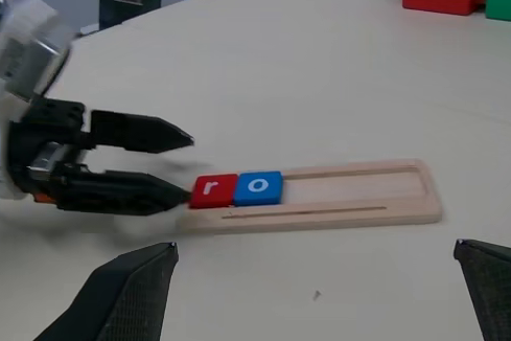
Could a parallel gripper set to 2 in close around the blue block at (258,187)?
yes
